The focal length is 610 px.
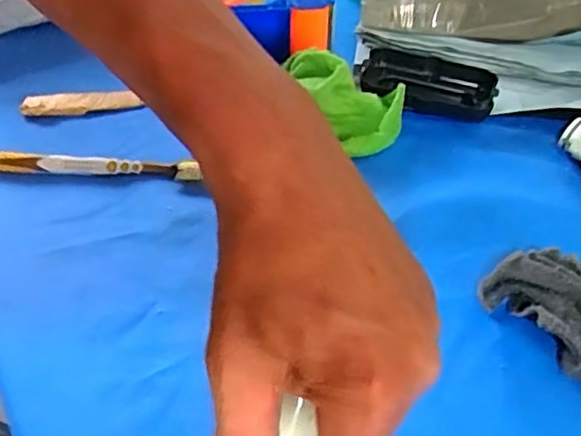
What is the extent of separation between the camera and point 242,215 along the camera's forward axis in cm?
20.8

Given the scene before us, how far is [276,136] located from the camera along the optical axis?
0.710 feet

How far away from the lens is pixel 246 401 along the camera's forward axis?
0.22 metres

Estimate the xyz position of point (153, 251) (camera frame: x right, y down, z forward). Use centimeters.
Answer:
(-9.0, 2.2, 40.9)

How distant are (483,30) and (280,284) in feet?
1.51

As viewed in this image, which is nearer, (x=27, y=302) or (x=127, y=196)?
(x=27, y=302)

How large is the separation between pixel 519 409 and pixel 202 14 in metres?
0.27

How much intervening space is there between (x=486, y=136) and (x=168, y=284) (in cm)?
28.0

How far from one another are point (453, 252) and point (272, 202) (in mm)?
238

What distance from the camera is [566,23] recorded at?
55.2 centimetres

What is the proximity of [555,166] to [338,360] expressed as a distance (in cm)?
34.1

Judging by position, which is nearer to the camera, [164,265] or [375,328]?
[375,328]

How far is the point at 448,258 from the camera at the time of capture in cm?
40.8

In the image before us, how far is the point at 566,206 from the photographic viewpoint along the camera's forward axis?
0.44 meters

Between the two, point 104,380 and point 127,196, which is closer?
point 104,380

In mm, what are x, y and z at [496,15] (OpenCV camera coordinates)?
(195, -192, 562)

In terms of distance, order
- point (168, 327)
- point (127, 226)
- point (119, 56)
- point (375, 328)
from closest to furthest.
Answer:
point (375, 328) → point (119, 56) → point (168, 327) → point (127, 226)

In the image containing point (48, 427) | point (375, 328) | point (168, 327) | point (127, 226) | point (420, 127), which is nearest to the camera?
point (375, 328)

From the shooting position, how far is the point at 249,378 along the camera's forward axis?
0.21m

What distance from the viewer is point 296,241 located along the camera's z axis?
0.20 meters

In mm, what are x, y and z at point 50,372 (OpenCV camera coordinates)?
(-135, 87, 353)

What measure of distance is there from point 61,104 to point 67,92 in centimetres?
1.3

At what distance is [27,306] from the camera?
381mm
